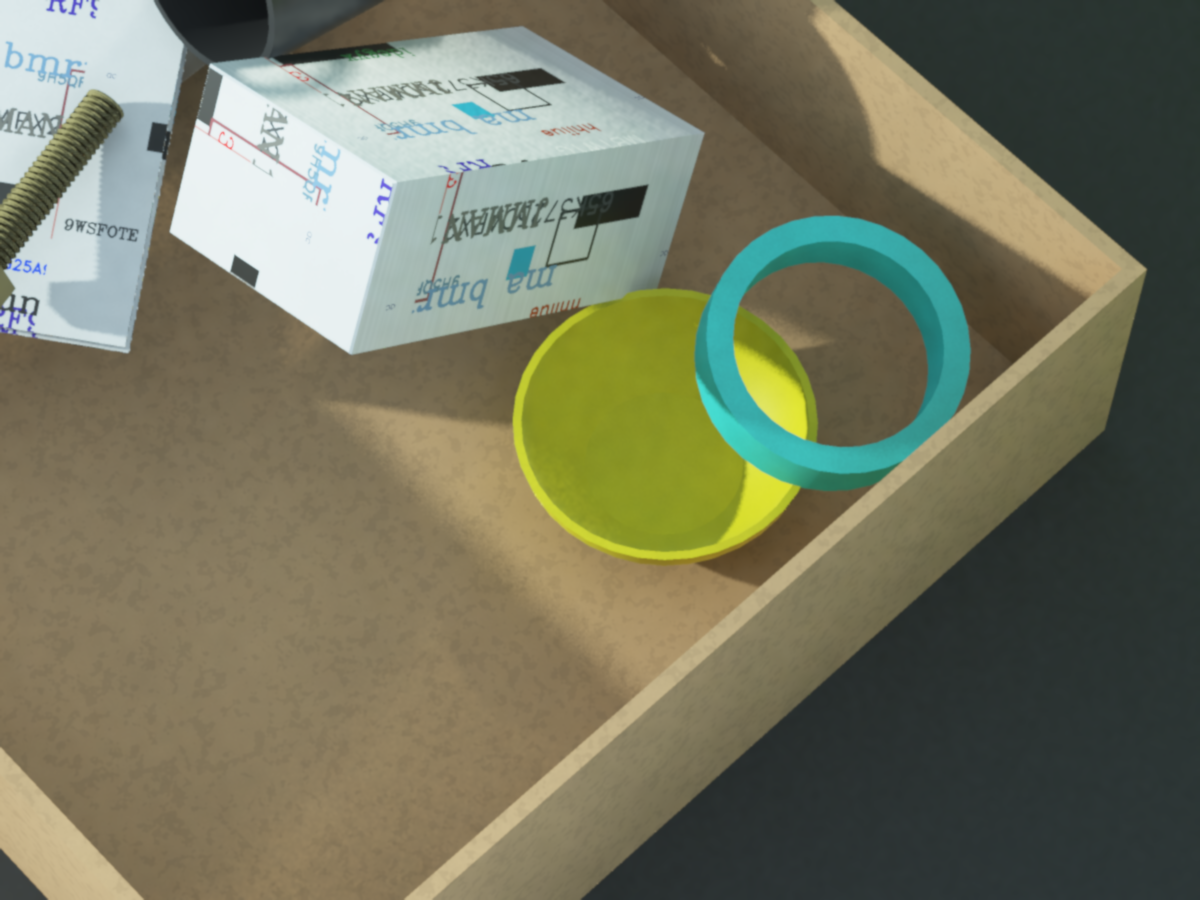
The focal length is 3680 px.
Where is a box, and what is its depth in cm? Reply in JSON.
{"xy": [432, 184], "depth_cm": 122.2}
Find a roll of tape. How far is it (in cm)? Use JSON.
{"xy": [876, 262], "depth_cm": 131.7}
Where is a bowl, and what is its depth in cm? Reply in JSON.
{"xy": [652, 430], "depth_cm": 135.1}
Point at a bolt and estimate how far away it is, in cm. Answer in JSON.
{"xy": [53, 176], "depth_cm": 129.2}
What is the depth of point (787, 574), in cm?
120.1
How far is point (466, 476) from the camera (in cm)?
134.8
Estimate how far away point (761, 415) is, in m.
1.284
